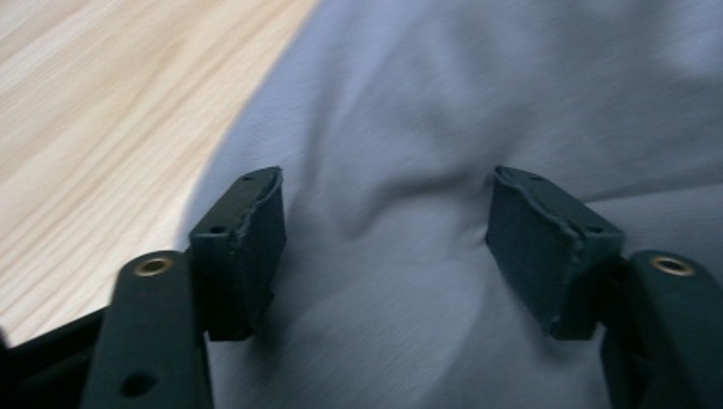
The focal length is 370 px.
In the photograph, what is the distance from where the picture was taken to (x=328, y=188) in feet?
0.32

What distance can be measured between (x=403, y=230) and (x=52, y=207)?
124 millimetres

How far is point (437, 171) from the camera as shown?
0.10 m

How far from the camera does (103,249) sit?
4.74 inches

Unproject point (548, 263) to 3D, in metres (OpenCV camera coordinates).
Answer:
(0.037, 0.012, 0.073)

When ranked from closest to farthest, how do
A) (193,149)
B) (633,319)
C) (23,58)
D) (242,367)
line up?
1. (633,319)
2. (242,367)
3. (193,149)
4. (23,58)

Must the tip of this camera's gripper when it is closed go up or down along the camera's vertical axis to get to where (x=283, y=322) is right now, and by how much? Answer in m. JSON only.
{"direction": "down", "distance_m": 0.022}

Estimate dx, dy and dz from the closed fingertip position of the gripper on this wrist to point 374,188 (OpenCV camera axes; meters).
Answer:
(-0.007, -0.011, -0.019)

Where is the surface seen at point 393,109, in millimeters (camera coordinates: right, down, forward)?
(9, -26, 102)

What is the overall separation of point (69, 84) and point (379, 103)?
132 mm

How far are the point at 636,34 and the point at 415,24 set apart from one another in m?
0.06

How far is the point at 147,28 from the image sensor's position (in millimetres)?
154

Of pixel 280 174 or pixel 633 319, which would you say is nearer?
pixel 633 319

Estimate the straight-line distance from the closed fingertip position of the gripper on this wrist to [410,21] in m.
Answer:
0.07

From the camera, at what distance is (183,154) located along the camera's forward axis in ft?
0.43

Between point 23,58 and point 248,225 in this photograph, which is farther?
point 23,58

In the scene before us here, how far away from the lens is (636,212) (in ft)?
0.29

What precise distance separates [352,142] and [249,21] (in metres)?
0.09

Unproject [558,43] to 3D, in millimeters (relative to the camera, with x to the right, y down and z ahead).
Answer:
(58, -47, 106)

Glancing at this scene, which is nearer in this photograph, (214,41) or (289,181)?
(289,181)

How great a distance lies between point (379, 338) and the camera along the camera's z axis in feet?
0.27

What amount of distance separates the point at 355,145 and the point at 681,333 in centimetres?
7.4

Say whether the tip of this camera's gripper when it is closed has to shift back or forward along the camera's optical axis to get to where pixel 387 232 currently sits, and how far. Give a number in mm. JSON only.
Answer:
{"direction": "back", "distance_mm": 20}

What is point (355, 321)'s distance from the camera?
0.280 feet

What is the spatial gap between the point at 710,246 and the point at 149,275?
0.12m

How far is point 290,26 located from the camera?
0.14m

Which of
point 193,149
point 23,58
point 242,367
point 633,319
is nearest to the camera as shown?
point 633,319
